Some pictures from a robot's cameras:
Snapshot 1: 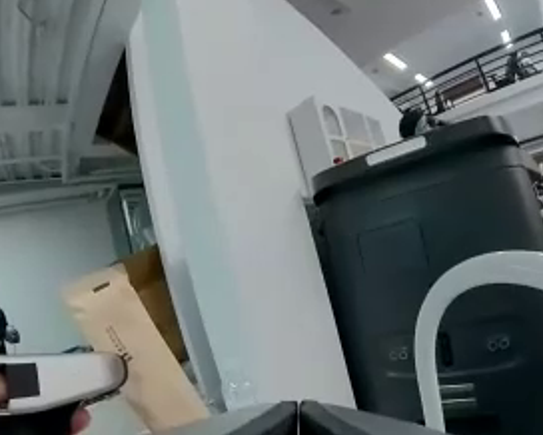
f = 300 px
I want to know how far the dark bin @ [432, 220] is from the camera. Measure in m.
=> 0.59
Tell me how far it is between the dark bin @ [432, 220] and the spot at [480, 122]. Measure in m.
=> 0.22
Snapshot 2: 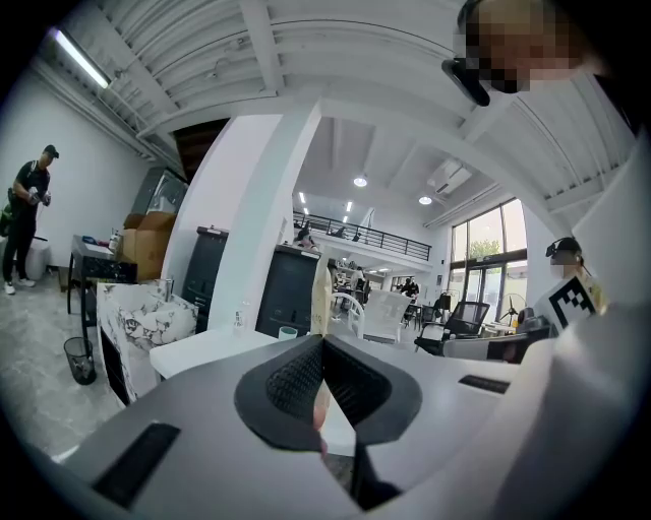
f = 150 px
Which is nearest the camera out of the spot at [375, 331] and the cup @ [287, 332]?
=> cup @ [287, 332]
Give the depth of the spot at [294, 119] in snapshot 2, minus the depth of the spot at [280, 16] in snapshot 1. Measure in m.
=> -1.60
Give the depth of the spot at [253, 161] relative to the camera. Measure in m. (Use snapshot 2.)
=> 1.76
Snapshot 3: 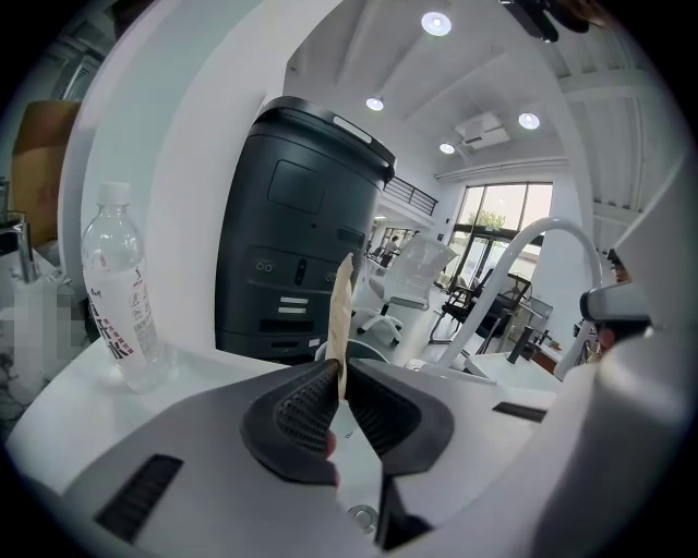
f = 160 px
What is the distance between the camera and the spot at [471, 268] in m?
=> 4.65
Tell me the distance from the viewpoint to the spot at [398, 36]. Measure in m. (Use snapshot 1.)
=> 5.34
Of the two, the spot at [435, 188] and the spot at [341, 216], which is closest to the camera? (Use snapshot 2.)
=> spot at [435, 188]
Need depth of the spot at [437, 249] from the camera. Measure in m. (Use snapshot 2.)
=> 5.72
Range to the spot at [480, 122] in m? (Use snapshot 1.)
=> 0.50
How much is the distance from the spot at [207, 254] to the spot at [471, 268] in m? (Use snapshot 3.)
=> 6.20
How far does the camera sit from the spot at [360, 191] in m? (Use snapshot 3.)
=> 0.52
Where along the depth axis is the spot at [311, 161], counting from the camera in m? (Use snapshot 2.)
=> 5.95
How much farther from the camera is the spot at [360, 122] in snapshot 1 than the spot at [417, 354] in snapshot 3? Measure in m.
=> 1.15
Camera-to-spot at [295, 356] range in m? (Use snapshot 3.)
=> 0.63
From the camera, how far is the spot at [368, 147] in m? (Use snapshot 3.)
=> 0.41
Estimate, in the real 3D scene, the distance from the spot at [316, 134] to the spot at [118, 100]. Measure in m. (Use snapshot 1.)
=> 1.66
